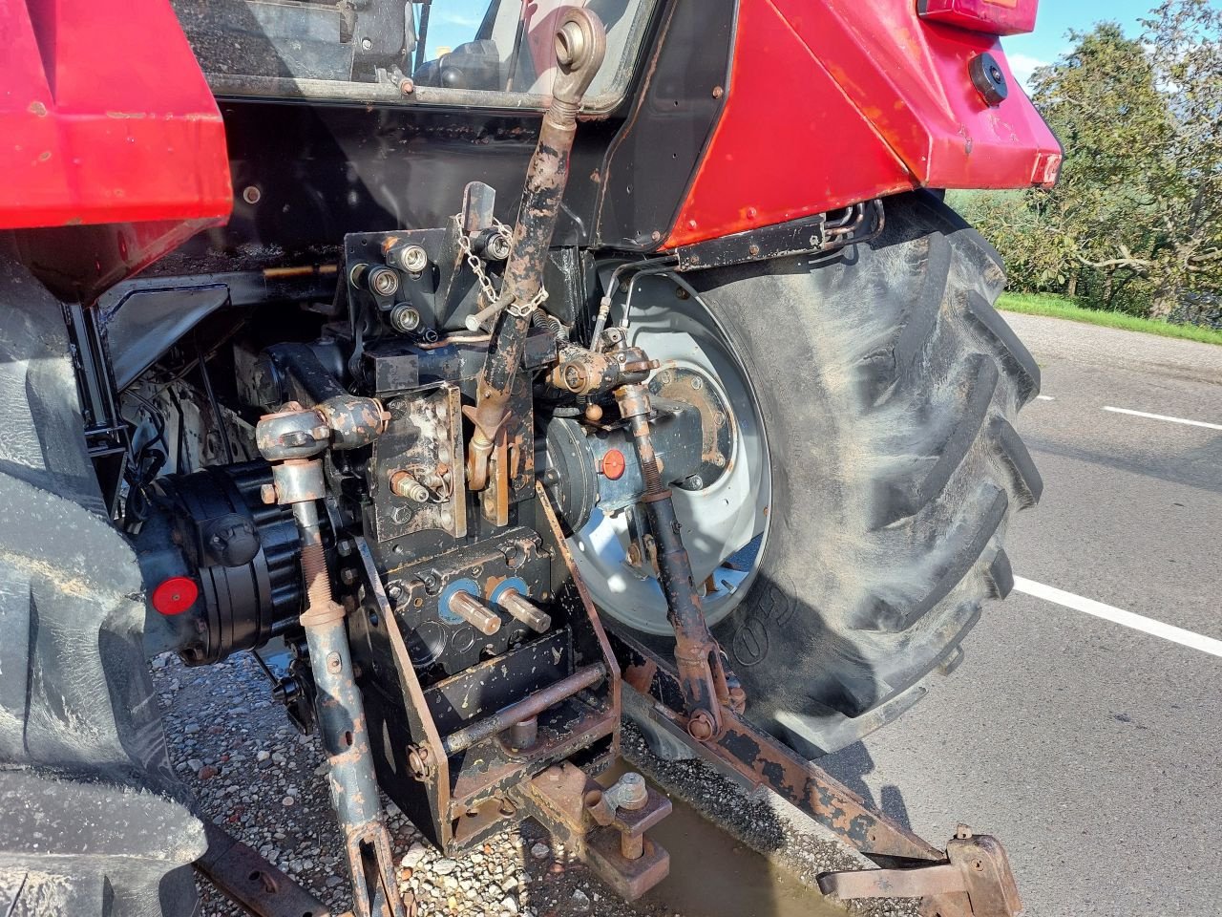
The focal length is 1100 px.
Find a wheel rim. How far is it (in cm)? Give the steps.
Position in the image: (707, 507)
Opposite edges: (671, 632), (698, 297)
Apparent span = √((698 − 671)² + (632 − 297)²) = 336 px
Actual span ≈ 79.4 cm
Depth = focal length × actual span / apparent span = 1100 × 79.4 / 336 = 259.9 cm
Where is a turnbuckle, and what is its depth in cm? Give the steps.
Position in the image: (681, 586)
Opposite edges: (627, 385), (718, 735)
Apparent span = √((718 − 627)² + (735 − 385)²) = 362 px
Actual span ≈ 72.1 cm
Depth = focal length × actual span / apparent span = 1100 × 72.1 / 362 = 219.1 cm
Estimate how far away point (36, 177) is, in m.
1.25
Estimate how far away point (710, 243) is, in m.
2.06
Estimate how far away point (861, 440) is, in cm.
205.6
